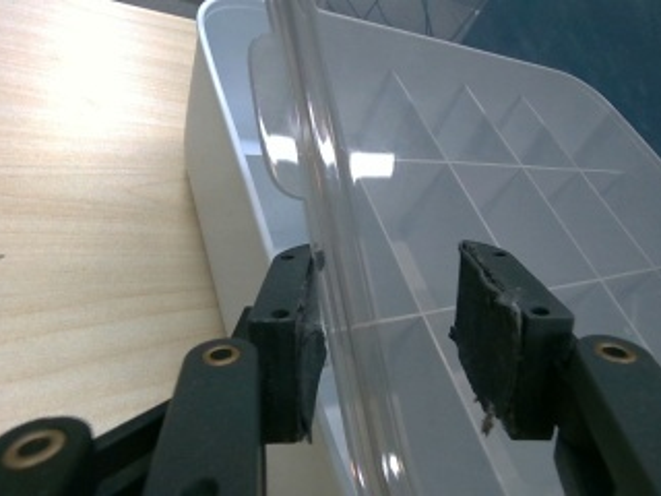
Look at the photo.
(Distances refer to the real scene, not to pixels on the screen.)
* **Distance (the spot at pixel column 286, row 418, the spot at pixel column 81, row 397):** 0.120 m
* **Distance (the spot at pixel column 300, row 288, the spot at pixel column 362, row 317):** 0.014 m
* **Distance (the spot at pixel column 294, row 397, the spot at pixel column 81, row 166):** 0.190 m
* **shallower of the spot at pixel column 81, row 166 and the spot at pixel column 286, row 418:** The spot at pixel column 286, row 418
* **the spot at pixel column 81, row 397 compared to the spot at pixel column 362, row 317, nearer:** The spot at pixel column 362, row 317
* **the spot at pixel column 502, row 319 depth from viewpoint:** 0.079 m
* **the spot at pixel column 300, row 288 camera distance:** 0.085 m
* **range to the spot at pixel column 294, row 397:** 0.075 m
